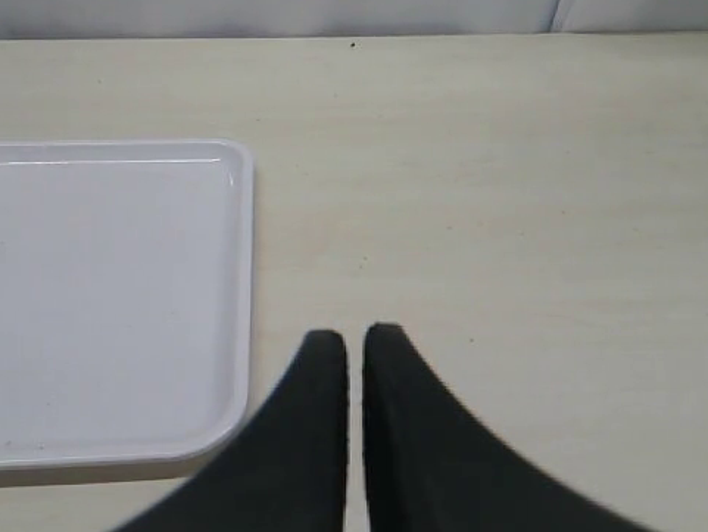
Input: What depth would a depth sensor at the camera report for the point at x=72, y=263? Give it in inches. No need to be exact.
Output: About 16 in.
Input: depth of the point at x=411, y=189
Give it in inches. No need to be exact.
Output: About 19 in.
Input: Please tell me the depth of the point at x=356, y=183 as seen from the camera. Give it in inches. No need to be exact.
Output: About 19 in.
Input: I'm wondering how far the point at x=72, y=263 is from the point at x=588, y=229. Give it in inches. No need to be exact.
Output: About 12 in.
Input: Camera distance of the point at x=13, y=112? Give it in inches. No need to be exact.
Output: About 21 in.
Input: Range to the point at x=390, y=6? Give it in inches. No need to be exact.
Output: About 27 in.
